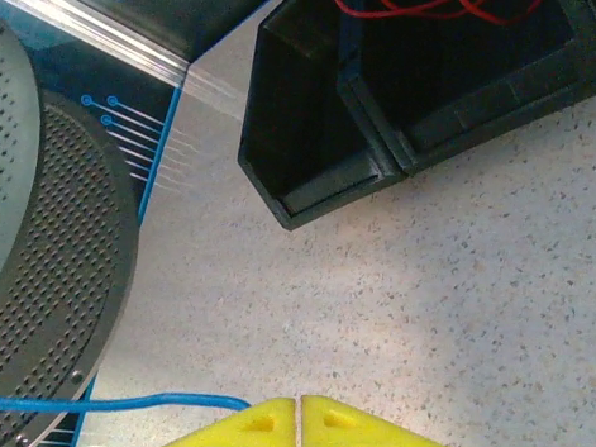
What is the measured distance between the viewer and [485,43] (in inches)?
12.52

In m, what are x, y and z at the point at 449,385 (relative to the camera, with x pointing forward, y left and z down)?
(0.261, -0.081, 0.086)

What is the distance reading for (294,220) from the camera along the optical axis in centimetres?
37.6

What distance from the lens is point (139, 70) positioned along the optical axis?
0.885 meters

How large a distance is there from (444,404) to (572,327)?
7.7 cm

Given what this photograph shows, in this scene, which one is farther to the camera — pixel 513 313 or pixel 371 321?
pixel 371 321

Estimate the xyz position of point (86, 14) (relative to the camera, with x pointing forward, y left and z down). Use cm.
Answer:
(80.8, 34.4, -34.0)

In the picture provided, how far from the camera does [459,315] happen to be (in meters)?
0.271

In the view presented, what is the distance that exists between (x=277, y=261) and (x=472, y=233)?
0.642 ft

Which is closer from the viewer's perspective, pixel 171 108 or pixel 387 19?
pixel 387 19

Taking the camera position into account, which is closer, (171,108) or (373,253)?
(373,253)

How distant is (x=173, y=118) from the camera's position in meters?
0.881

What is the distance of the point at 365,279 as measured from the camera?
1.117 ft

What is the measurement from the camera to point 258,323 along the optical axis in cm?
42.8

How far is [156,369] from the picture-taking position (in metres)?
0.568

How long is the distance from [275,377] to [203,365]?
127 mm

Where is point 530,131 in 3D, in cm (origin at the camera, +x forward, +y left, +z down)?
(27.4, -12.8, -5.1)

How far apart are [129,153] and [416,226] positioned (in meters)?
0.666

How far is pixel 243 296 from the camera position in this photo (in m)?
0.463

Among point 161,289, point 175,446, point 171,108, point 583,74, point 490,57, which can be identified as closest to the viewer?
point 175,446

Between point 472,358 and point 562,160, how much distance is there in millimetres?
112

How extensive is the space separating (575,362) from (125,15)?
828 millimetres

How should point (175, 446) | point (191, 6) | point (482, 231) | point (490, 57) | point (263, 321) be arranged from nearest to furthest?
point (175, 446)
point (482, 231)
point (490, 57)
point (263, 321)
point (191, 6)
